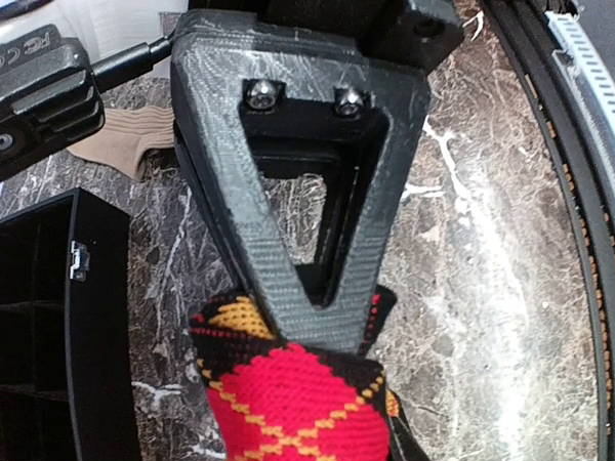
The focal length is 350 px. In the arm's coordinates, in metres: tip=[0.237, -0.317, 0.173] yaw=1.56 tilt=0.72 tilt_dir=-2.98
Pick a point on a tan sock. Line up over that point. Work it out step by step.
Tan sock: at (128, 133)
Where the gripper would land: (328, 433)
Error right in the image ~ -0.239 m
Error up in the image ~ 0.243 m
Image right, in the arm's axes = (cos(yaw), sin(yaw)) = (cos(1.56), sin(1.56)) = (0.011, 1.000)
Image up, in the arm's axes = (-sin(yaw), cos(yaw)) = (-1.000, 0.011)
Move = error right * image right + error up * image up = -0.239 * (0.011, 1.000) + 0.243 * (-1.000, 0.011) = (-0.246, -0.236) m
Goal = tip + move = (0.237, -0.317) + (-0.246, -0.236) = (-0.009, -0.553) m
Length of the move = sqrt((-0.246)**2 + (-0.236)**2) = 0.341 m
Already lined up (within 0.02 m)? 0.341 >= 0.02, so no
